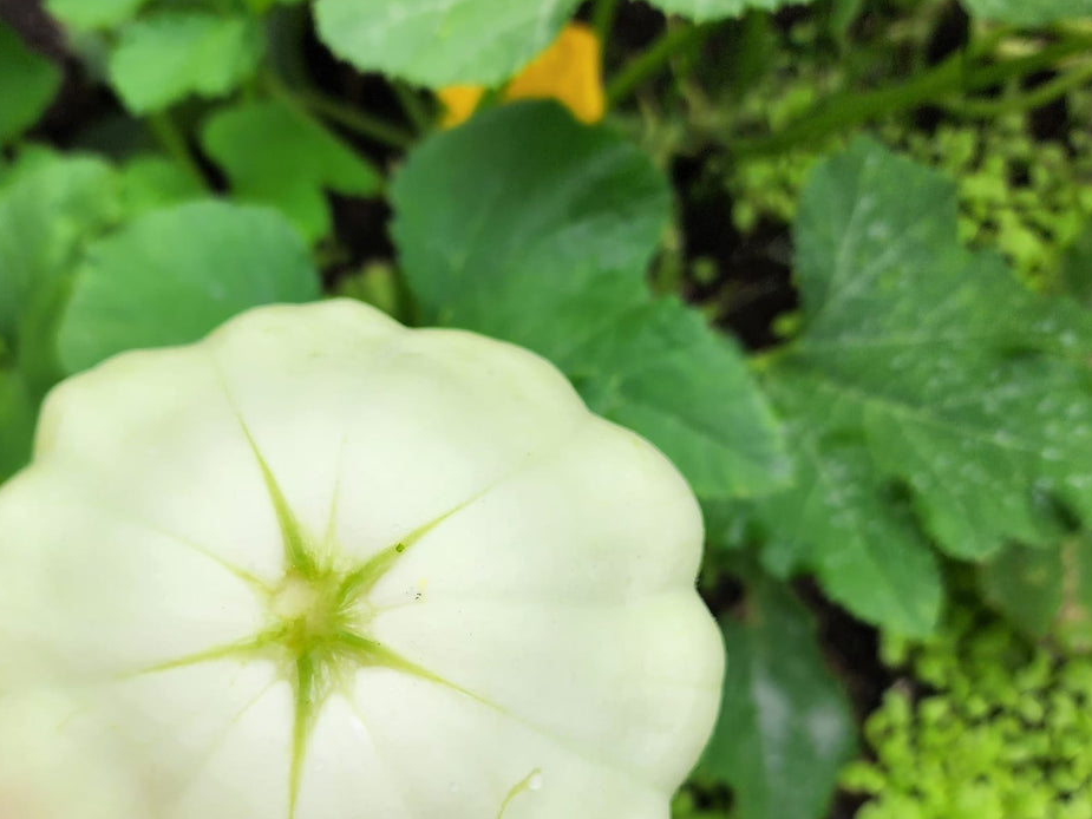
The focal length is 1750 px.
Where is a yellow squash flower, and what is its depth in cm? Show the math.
Pixel: (546, 79)
Opposite edges: (442, 109), (600, 65)
Apparent size = √((600 − 442)² + (109 − 65)²) = 164 px
Actual size ≈ 6.4 cm
Distance from the camera = focal length × actual size / apparent size = 1750 × 6.4 / 164 = 68.3 cm
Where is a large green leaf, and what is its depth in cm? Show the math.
Pixel: (580, 283)
Opposite edges: (436, 137), (775, 484)
Apparent size = √((775 − 436)² + (484 − 137)²) = 485 px
Actual size ≈ 16.2 cm
Distance from the camera = focal length × actual size / apparent size = 1750 × 16.2 / 485 = 58.5 cm
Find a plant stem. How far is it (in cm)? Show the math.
Pixel: (345, 116)
Opposite edges: (273, 84), (411, 144)
Apparent size = √((411 − 273)² + (144 − 84)²) = 150 px
Actual size ≈ 6.6 cm
Distance from the camera = focal length × actual size / apparent size = 1750 × 6.6 / 150 = 77.0 cm
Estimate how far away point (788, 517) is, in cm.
61.3
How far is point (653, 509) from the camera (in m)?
0.52
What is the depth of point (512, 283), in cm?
58.3
